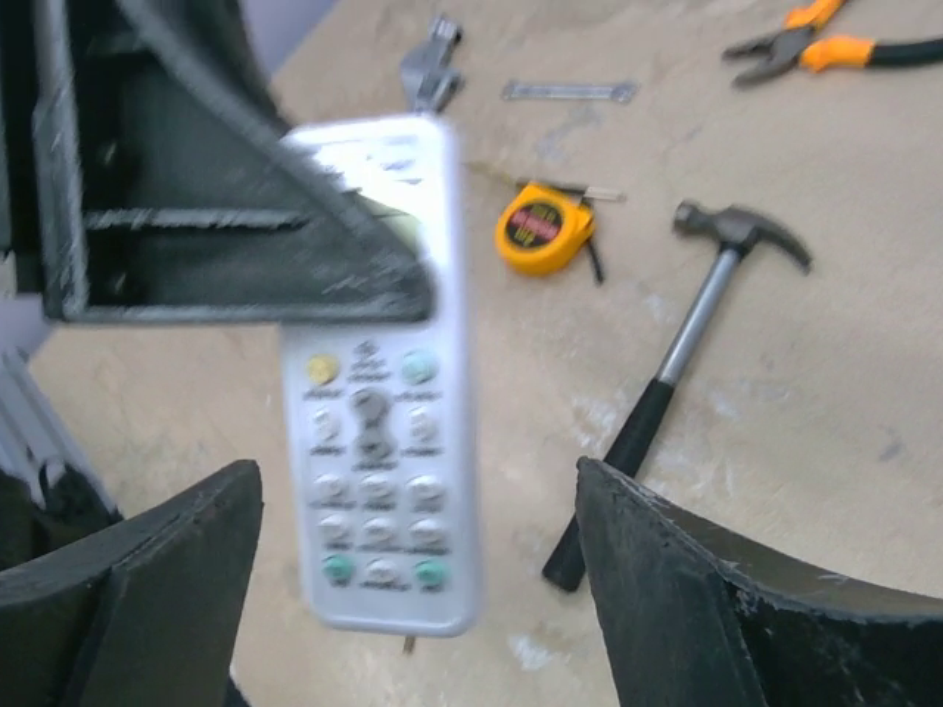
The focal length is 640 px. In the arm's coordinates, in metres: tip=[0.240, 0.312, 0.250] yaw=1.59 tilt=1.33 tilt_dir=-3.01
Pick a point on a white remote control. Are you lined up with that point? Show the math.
White remote control: pixel (377, 379)
Going straight down, the gripper lands at: (436, 487)
Offset right in the picture ≈ -0.008 m
Offset up in the picture ≈ 0.024 m
Picture right, in the arm's axes = (cos(yaw), sin(yaw)) = (cos(1.59), sin(1.59)) = (-0.019, 1.000)
Picture up, in the arm's axes = (-sin(yaw), cos(yaw)) = (-1.000, -0.019)
Move = offset right · picture right + offset up · picture up = -0.008 · (-0.019, 1.000) + 0.024 · (-1.000, -0.019) = (-0.024, -0.008) m
Target = tip + move = (0.240, 0.312) + (-0.024, -0.008) = (0.216, 0.304) m
Length of the move = √((-0.024)² + (-0.008)²) = 0.025 m
Lined up (within 0.02 m)? 0.025 ≥ 0.02, so no
